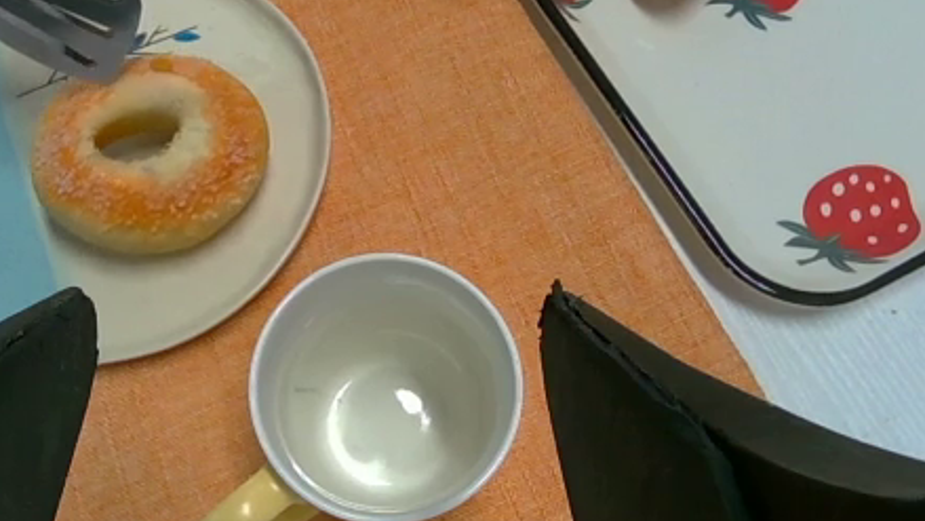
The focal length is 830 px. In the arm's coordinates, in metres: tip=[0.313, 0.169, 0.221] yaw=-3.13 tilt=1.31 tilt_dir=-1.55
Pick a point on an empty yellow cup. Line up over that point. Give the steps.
Empty yellow cup: at (384, 408)
Going straight down, the gripper lands at: (350, 459)
Error right in the image ≈ 0.013 m
Error up in the image ≈ 0.020 m
Image right, in the arm's axes = (cos(yaw), sin(yaw)) = (cos(-3.13), sin(-3.13)) = (-1.000, -0.012)
Image up, in the arm's axes = (-sin(yaw), cos(yaw)) = (0.012, -1.000)
Move = error right × image right + error up × image up = 0.013 × (-1.000, -0.012) + 0.020 × (0.012, -1.000) = (-0.013, -0.020) m
Goal = tip + move = (0.313, 0.169) + (-0.013, -0.020) = (0.300, 0.149) m
Length of the move = √((-0.013)² + (-0.020)²) = 0.024 m
Already lined up (within 0.02 m)? 0.024 ≥ 0.02, so no
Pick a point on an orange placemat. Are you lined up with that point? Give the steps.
Orange placemat: at (479, 165)
Going straight down, the gripper lands at: (350, 459)
Error right in the image ≈ 0.056 m
Error up in the image ≈ 0.128 m
Image right, in the arm's axes = (cos(yaw), sin(yaw)) = (cos(-3.13), sin(-3.13)) = (-1.000, -0.012)
Image up, in the arm's axes = (-sin(yaw), cos(yaw)) = (0.012, -1.000)
Move = error right × image right + error up × image up = 0.056 × (-1.000, -0.012) + 0.128 × (0.012, -1.000) = (-0.054, -0.129) m
Goal = tip + move = (0.313, 0.169) + (-0.054, -0.129) = (0.259, 0.040) m
Length of the move = √((-0.054)² + (-0.129)²) = 0.140 m
Lined up (within 0.02 m)? 0.140 ≥ 0.02, so no
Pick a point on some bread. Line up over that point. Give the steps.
Bread: at (148, 150)
Going straight down, the gripper lands at: (350, 459)
Error right in the image ≈ -0.091 m
Error up in the image ≈ 0.129 m
Image right, in the arm's axes = (cos(yaw), sin(yaw)) = (cos(-3.13), sin(-3.13)) = (-1.000, -0.012)
Image up, in the arm's axes = (-sin(yaw), cos(yaw)) = (0.012, -1.000)
Move = error right × image right + error up × image up = -0.091 × (-1.000, -0.012) + 0.129 × (0.012, -1.000) = (0.093, -0.128) m
Goal = tip + move = (0.313, 0.169) + (0.093, -0.128) = (0.406, 0.041) m
Length of the move = √(0.093² + (-0.128)²) = 0.158 m
Already lined up (within 0.02 m)? 0.158 ≥ 0.02, so no
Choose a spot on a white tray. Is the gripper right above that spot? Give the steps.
White tray: at (919, 60)
Going straight down, the gripper lands at: (350, 459)
Error right in the image ≈ 0.268 m
Error up in the image ≈ 0.182 m
Image right, in the arm's axes = (cos(yaw), sin(yaw)) = (cos(-3.13), sin(-3.13)) = (-1.000, -0.012)
Image up, in the arm's axes = (-sin(yaw), cos(yaw)) = (0.012, -1.000)
Move = error right × image right + error up × image up = 0.268 × (-1.000, -0.012) + 0.182 × (0.012, -1.000) = (-0.266, -0.185) m
Goal = tip + move = (0.313, 0.169) + (-0.266, -0.185) = (0.047, -0.016) m
Length of the move = √((-0.266)² + (-0.185)²) = 0.324 m
Lined up (within 0.02 m)? 0.324 ≥ 0.02, so no
